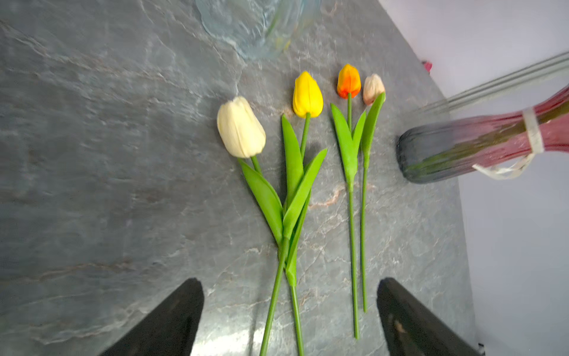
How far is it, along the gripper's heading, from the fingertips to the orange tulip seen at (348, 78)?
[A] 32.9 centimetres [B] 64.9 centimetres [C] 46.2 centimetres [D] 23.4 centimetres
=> D
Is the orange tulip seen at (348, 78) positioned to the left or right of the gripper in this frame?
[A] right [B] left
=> A
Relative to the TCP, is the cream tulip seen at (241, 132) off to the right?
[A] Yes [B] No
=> B
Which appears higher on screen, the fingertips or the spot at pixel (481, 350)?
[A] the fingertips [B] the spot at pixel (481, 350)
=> A
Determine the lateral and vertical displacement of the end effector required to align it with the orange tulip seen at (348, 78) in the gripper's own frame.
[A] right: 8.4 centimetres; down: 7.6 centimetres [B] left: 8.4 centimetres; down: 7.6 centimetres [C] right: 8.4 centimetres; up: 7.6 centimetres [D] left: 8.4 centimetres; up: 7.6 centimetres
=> C
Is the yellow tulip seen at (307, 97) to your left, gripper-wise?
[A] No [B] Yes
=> A
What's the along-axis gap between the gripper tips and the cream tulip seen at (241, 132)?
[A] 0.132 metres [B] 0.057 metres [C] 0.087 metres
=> C
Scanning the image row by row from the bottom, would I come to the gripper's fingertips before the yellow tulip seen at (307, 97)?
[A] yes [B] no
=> A
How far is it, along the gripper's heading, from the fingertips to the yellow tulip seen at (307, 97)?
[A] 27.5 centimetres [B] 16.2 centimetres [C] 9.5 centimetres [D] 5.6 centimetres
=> B
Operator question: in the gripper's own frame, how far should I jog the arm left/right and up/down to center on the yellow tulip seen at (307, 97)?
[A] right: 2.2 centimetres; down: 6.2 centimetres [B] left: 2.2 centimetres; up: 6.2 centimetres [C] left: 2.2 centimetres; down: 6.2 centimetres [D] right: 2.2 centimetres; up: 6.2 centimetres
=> D
